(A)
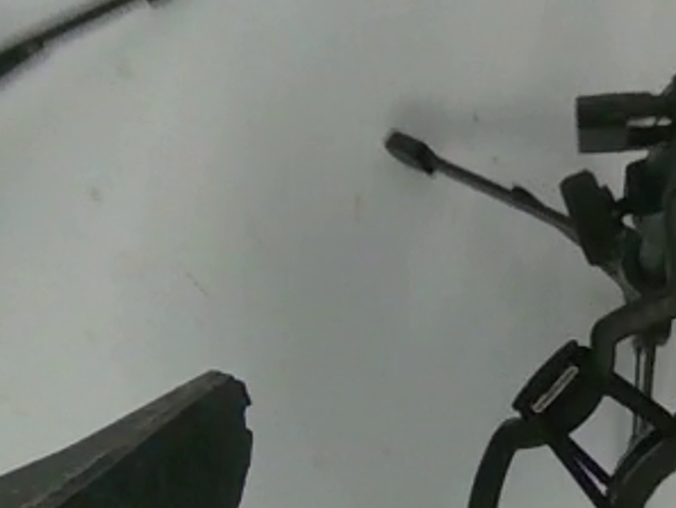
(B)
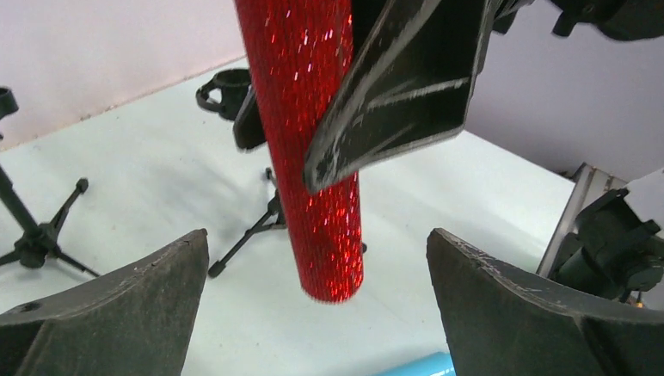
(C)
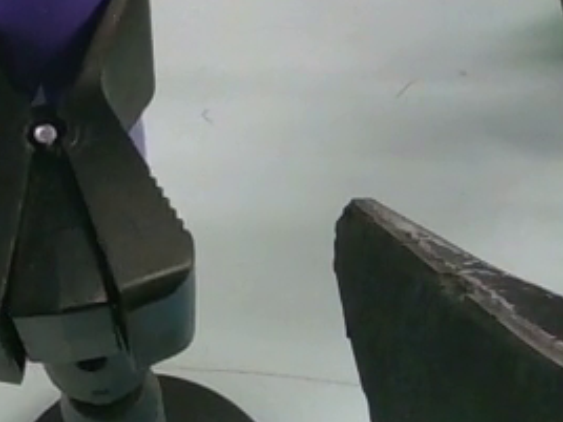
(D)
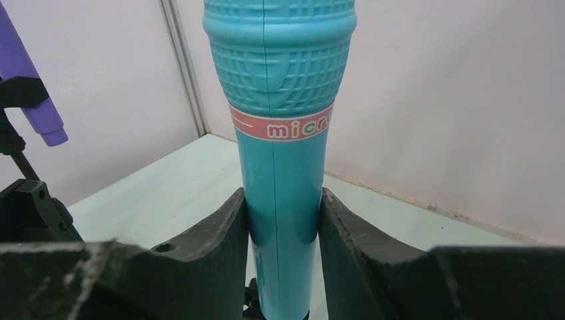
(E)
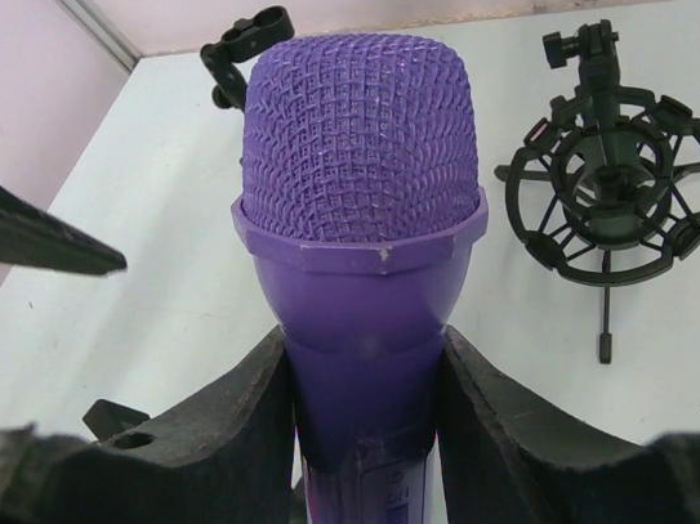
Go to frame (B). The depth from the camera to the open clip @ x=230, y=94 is 386 mm.
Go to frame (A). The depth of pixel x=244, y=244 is 392 mm.
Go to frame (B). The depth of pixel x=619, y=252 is 384 mm.
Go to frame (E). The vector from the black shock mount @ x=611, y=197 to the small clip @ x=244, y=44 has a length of 306 mm.
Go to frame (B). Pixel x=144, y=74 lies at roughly 694 mm from the camera.
